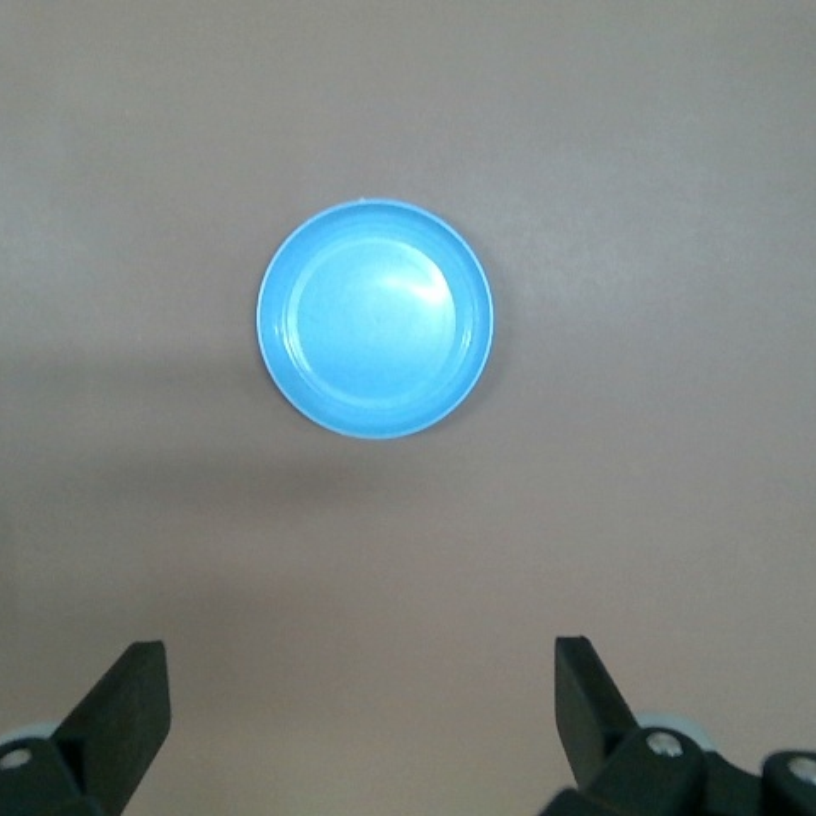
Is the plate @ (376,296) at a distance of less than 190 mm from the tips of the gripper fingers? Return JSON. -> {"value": false}
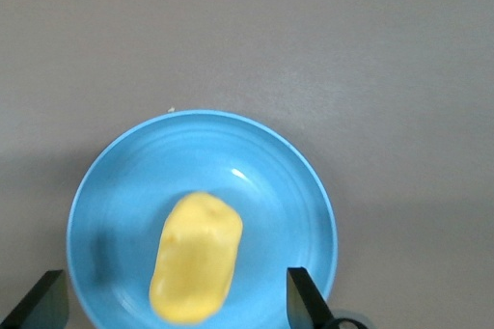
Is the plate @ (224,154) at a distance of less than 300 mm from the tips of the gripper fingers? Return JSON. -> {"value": true}
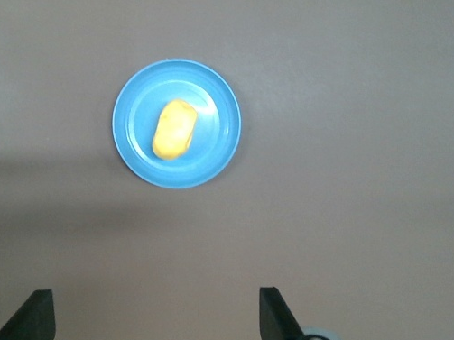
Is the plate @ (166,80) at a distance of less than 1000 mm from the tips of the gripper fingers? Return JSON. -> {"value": true}
